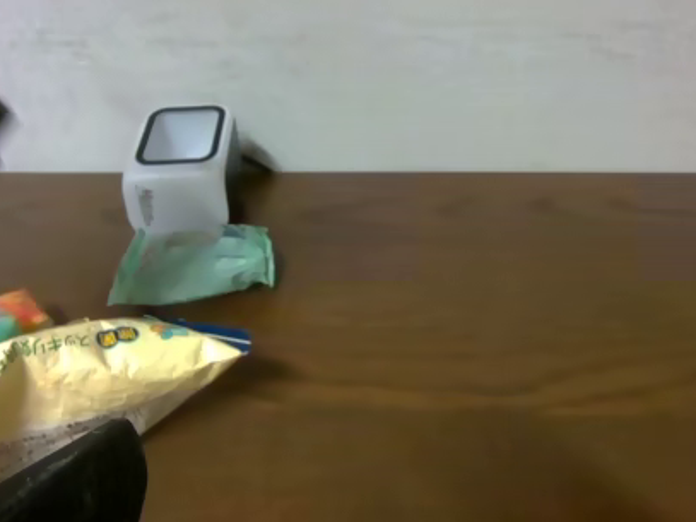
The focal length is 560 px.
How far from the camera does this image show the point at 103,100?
0.62 metres

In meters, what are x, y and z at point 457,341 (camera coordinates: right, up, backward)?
(0.073, -0.053, -0.363)

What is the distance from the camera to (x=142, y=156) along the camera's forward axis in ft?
1.68

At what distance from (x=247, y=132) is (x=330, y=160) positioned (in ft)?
0.31

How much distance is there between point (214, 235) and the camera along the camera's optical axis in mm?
440

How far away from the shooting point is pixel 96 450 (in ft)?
0.28

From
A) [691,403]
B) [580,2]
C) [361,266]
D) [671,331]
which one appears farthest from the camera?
[580,2]

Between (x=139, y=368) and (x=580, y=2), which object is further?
(x=580, y=2)

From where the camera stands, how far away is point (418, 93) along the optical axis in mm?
560

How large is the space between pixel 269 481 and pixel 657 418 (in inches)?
8.36

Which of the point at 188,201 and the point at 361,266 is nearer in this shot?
the point at 361,266

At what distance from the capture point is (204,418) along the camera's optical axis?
1.078 feet

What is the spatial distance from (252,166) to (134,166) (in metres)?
0.16

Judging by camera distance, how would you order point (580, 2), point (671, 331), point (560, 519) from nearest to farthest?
1. point (560, 519)
2. point (671, 331)
3. point (580, 2)

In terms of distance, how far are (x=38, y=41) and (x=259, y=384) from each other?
466 mm

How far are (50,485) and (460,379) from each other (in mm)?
283

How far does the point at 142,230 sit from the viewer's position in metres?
0.47

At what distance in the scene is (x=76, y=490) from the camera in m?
0.08

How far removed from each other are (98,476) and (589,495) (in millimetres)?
246

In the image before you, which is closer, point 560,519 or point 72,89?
point 560,519

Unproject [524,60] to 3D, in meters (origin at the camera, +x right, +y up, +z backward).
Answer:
(0.173, 0.196, -0.525)

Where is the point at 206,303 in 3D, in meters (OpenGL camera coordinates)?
(-0.103, -0.031, -0.425)

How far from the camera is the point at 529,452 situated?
0.28m
